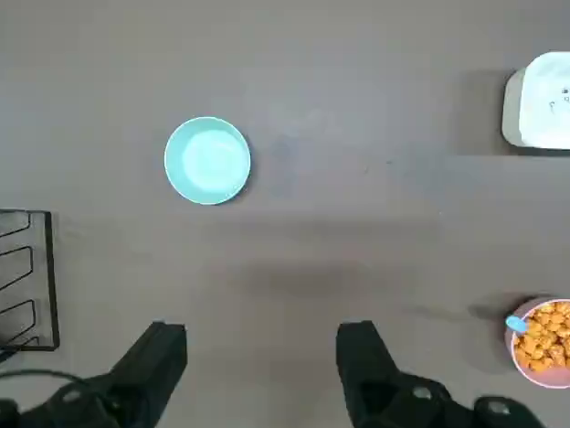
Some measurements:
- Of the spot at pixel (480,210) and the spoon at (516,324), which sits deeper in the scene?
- The spot at pixel (480,210).
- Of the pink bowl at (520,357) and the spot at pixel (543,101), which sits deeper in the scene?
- The pink bowl at (520,357).
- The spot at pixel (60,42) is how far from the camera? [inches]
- 20 inches.
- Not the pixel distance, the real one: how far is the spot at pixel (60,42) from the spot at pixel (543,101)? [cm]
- 67 centimeters.
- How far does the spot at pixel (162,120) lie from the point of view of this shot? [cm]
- 52 centimeters.
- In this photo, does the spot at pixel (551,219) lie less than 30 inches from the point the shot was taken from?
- Yes.
